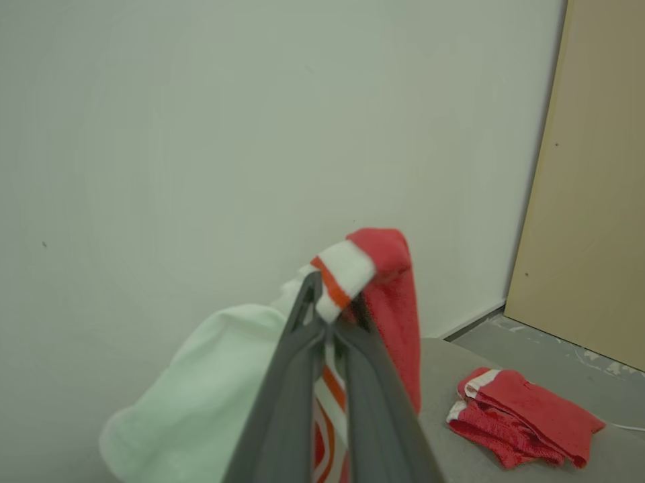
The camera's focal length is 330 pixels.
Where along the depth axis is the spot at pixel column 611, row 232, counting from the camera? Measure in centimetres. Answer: The spot at pixel column 611, row 232 sits about 107.2 cm away.
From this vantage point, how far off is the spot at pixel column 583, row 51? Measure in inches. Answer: Its depth is about 40.6 in.
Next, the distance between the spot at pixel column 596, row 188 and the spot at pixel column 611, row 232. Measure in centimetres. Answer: I'd say 15.1 cm.
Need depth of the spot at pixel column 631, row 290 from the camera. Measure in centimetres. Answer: That's 105.8 cm.
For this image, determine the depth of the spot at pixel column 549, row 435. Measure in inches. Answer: Around 15.6 in.
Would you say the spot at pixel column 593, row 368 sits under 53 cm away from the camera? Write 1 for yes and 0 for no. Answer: 0
